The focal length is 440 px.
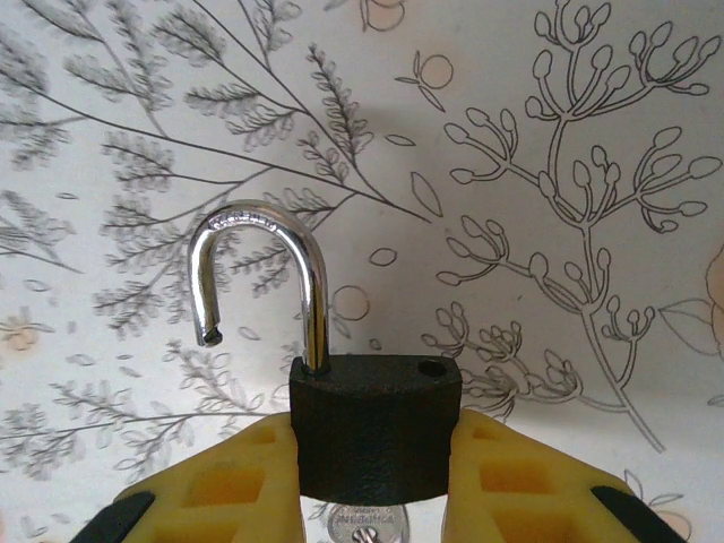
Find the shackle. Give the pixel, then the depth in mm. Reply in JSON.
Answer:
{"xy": [263, 266], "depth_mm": 108}

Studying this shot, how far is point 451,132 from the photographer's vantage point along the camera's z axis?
0.095 meters

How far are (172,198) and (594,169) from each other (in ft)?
0.318

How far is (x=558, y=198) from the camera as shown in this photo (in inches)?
3.73

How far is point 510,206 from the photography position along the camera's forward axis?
0.317ft

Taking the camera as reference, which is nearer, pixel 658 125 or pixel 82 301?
pixel 658 125

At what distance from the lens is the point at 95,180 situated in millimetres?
110

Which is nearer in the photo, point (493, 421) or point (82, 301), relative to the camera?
point (493, 421)

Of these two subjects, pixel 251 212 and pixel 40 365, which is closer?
pixel 251 212

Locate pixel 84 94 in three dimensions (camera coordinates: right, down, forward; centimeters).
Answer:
(-6.8, -4.3, 10.6)

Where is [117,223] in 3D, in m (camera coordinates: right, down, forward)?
(-0.063, -0.012, 0.112)

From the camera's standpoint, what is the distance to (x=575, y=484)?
63 millimetres

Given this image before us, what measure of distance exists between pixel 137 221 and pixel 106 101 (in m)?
0.029

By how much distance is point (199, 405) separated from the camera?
0.119 metres

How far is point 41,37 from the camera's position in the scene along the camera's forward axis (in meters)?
0.105

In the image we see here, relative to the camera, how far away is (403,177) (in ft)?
0.324

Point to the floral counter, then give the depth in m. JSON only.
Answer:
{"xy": [566, 136], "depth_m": 0.092}

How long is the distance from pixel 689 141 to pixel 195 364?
0.126m

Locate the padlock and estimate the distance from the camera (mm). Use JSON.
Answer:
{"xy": [376, 419], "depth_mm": 82}

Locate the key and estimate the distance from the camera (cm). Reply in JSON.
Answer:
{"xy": [362, 523], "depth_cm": 9.7}

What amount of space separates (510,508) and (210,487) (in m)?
0.046
